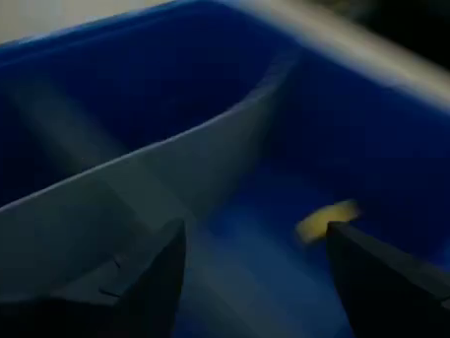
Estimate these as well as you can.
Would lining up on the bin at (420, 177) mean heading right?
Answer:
yes
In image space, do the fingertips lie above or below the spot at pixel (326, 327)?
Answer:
above
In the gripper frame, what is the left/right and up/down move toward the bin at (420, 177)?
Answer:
201 mm right; 65 mm down
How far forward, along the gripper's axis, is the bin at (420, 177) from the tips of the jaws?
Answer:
approx. 229 mm
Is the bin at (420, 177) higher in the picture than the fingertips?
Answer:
yes
